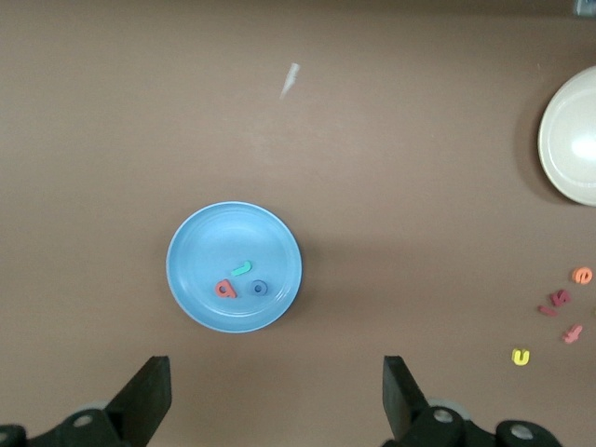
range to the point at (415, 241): 555 mm
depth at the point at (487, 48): 518 mm
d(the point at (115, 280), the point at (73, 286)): 66 mm
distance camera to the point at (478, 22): 513 mm
